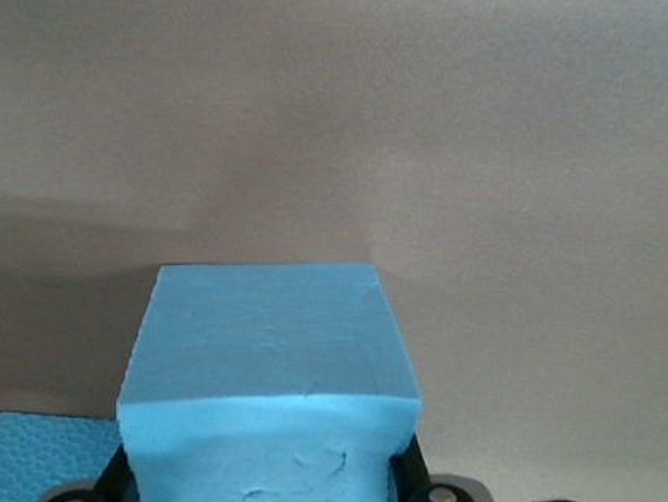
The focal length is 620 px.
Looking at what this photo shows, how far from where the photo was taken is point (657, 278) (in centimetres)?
18.3

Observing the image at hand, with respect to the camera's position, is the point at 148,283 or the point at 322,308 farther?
the point at 148,283

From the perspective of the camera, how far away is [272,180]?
162 mm

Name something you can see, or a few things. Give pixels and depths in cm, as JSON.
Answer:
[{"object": "light blue block", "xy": [265, 413], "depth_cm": 12.4}]

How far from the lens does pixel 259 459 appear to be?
0.129 m

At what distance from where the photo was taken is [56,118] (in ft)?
0.495

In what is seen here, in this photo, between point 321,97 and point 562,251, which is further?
point 562,251

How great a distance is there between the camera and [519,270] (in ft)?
0.588

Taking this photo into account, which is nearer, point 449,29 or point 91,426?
point 449,29

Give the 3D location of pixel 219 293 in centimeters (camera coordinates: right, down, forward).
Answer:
(-2.9, 1.1, 15.8)

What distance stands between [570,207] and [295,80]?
0.272ft

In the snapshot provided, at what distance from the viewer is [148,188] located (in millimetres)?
161

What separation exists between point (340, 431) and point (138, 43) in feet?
0.329

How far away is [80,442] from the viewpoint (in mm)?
190

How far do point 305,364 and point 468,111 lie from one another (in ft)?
0.248

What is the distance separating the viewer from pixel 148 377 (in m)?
0.126

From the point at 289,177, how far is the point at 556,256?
0.080m

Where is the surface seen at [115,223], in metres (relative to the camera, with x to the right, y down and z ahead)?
(-0.060, -0.008, 0.166)
